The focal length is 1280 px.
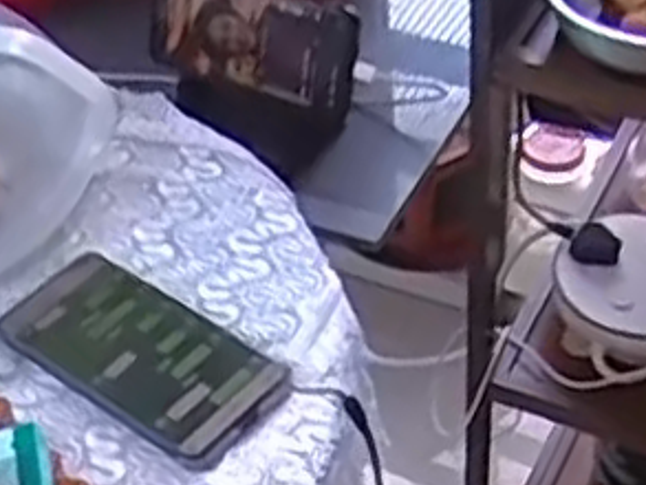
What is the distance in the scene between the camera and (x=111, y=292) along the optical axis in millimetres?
669

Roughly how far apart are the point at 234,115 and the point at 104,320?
0.236 meters

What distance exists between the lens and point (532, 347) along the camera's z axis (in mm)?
850

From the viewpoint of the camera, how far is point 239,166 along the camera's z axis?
734mm

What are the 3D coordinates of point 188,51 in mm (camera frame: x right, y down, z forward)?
(-87, -124, 844)

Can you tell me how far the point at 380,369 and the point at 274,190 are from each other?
1.359 ft

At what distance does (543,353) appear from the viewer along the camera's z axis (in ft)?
2.779

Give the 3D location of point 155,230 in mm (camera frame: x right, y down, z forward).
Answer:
(-93, -6, 710)

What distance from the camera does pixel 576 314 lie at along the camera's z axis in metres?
0.838

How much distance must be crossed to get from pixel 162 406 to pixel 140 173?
0.173 metres

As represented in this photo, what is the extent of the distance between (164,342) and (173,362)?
0.014 metres

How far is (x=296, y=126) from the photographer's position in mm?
829

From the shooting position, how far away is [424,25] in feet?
3.867

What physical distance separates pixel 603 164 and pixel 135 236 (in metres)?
0.649

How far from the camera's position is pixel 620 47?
0.629m

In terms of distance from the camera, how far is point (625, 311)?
82.6 centimetres

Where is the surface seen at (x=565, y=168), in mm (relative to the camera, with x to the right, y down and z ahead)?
(237, -72, 1256)
